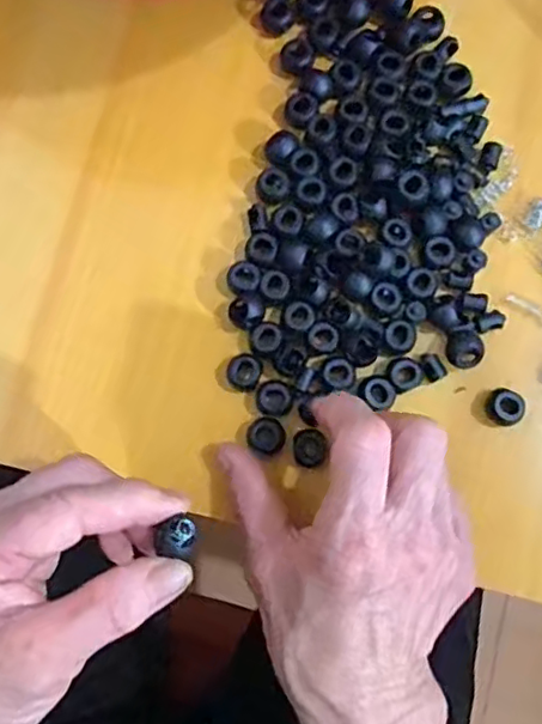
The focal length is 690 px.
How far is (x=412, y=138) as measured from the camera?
0.34 m

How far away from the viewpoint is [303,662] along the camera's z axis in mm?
267

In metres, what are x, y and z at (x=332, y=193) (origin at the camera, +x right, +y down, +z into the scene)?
(0.030, -0.083, 0.333)

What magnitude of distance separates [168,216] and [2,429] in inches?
5.17

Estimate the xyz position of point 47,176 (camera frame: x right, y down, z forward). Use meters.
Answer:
(-0.114, -0.095, 0.349)

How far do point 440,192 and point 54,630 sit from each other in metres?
0.25

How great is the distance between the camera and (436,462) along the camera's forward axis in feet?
0.89

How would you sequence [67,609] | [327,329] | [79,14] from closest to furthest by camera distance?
[67,609], [327,329], [79,14]

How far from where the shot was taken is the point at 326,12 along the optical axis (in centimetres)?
35.0

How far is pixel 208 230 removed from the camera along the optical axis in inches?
13.55

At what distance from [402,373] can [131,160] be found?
175 mm

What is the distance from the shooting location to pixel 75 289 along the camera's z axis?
343 millimetres

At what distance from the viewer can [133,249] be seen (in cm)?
34.5

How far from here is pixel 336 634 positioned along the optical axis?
0.26 m

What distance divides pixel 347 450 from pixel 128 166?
0.19 m

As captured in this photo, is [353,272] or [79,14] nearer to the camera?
[353,272]

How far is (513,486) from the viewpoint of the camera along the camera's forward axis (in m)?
0.33

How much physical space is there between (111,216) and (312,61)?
13.0 cm

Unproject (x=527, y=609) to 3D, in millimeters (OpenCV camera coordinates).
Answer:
(286, 276, 779)

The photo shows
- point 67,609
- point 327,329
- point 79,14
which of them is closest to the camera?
point 67,609

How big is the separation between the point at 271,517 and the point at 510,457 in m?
0.12

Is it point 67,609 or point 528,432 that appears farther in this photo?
point 528,432
